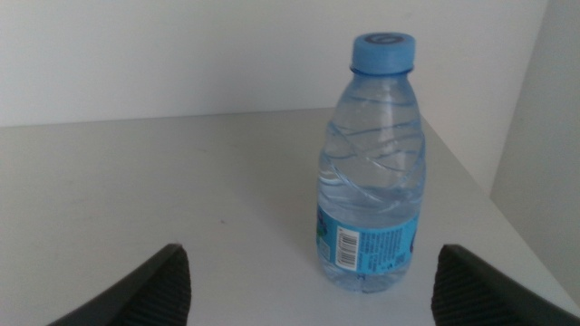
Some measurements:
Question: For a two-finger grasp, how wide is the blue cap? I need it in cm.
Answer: 3 cm.

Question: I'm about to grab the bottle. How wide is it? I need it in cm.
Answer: 6 cm.

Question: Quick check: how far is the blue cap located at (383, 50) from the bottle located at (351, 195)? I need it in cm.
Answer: 8 cm.

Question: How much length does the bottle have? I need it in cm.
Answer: 16 cm.

